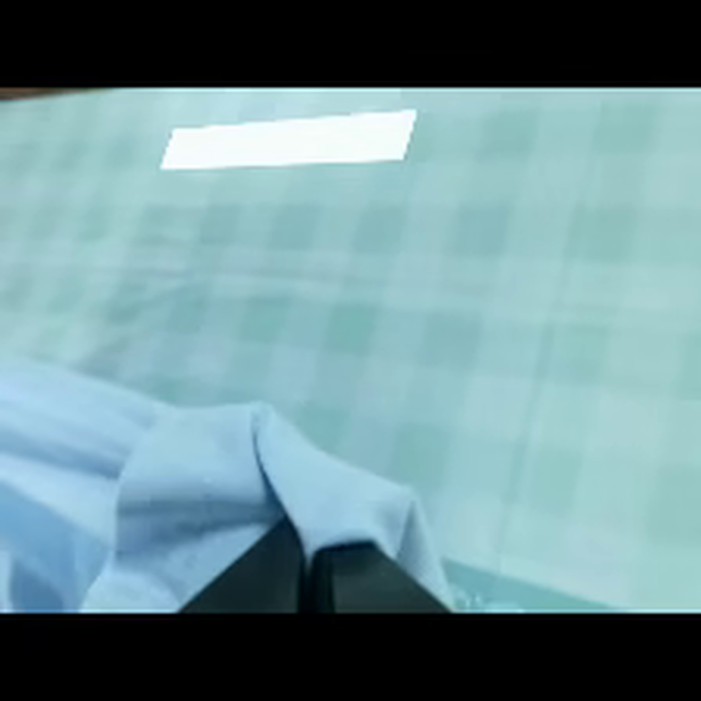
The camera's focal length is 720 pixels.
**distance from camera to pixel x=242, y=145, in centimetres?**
63.8 cm.

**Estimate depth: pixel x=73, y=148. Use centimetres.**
75.4 cm.

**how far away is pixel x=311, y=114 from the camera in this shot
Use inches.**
24.1 in.

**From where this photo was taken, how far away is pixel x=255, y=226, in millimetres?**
599 mm.

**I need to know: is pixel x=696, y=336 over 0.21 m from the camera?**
Yes.

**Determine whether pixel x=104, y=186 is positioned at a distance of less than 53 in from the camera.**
Yes.

